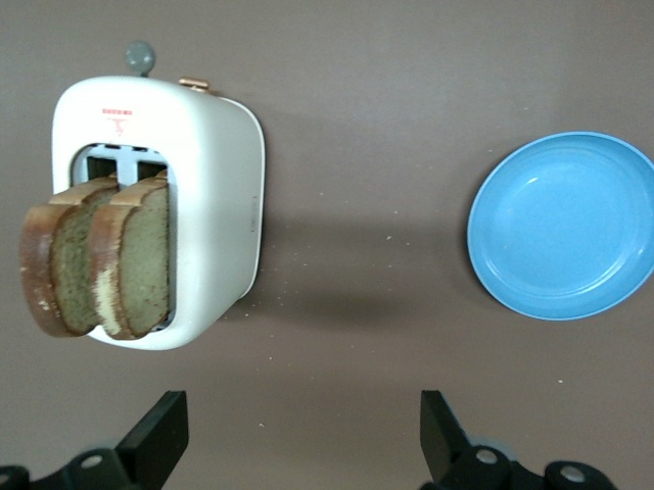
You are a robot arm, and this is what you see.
Prompt: Question for the scene: gripper goes 4.2 cm ahead in its facing direction — is the bread slice @ [55, 276] still beyond it?
a: Yes b: No
Response: a

Prompt: Please tell me how far I should go up or down in the gripper's frame to center on the blue plate @ [562, 222].
a: 7 cm up b: 7 cm down
Response: a

Prompt: Looking at the image, how far left or right of the fingertips is the bread slice @ [55, 276]?
a: 17 cm right b: 17 cm left
Response: b

Prompt: Sideways move to line up with the blue plate @ [562, 222], please.
a: 26 cm right b: 26 cm left
Response: a

Prompt: Along the gripper's pointing direction, would the blue plate @ [562, 222] lie beyond a 40 cm advance?
a: Yes b: No
Response: b

